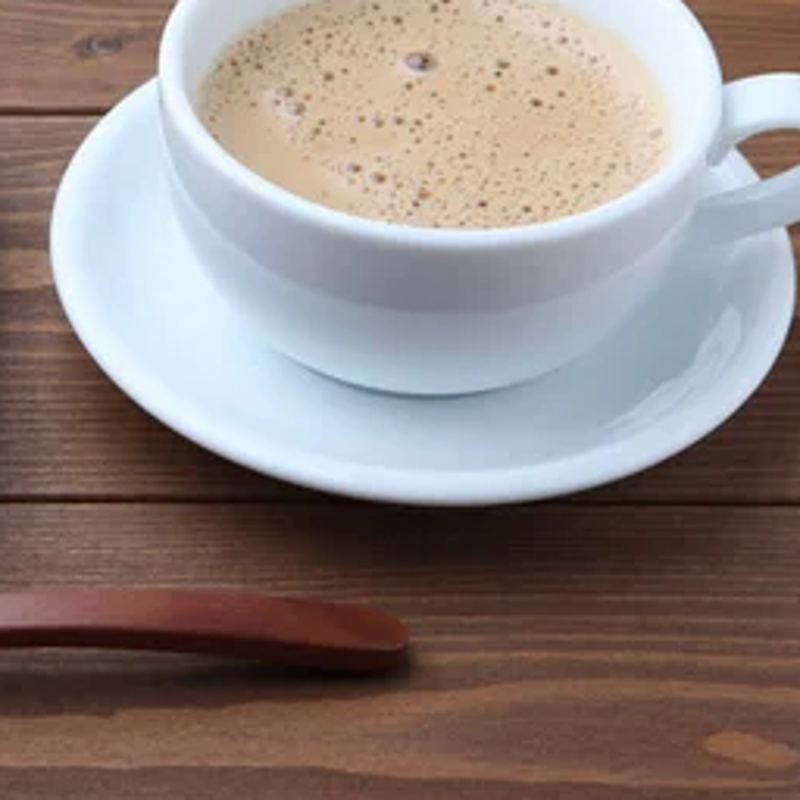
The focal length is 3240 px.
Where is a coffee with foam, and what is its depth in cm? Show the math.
Position in the image: (442, 107)
Edge pixels: (198, 95), (667, 120)
Size in the image = √((667 − 198)² + (120 − 95)²) = 470 px
Actual size ≈ 9.1 cm
Depth = focal length × actual size ÷ size in the image = 3240 × 9.1 ÷ 470 = 62.7 cm
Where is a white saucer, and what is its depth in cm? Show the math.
Position in the image: (370, 426)
Edge pixels: (64, 301), (739, 401)
Size in the image = √((739 − 64)² + (401 − 301)²) = 682 px
Actual size ≈ 13.2 cm
Depth = focal length × actual size ÷ size in the image = 3240 × 13.2 ÷ 682 = 62.7 cm
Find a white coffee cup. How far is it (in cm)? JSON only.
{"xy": [473, 270], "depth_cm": 58.0}
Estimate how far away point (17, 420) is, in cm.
64.4
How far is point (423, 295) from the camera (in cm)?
58.6
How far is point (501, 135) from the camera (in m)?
0.623
